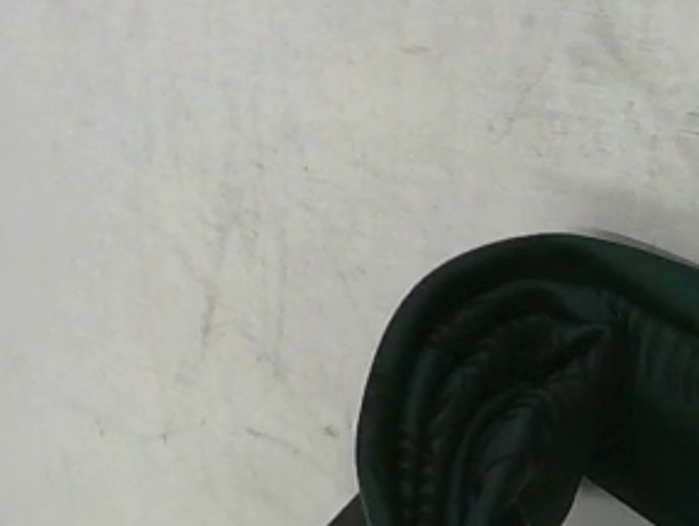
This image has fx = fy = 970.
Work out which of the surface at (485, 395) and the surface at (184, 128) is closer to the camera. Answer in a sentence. Pretty sure it's the surface at (485, 395).
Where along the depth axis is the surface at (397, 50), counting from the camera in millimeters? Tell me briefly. Looks like 181 mm.
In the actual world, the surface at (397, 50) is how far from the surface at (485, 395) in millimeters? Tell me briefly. About 69 mm, straight-line.
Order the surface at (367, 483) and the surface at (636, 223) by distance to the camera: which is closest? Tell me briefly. Going with the surface at (367, 483).
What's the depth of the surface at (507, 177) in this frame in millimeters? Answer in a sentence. Its depth is about 167 mm.
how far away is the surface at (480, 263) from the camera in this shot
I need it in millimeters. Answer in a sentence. That's 153 mm.
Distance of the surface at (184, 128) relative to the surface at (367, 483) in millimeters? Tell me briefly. ~132 mm
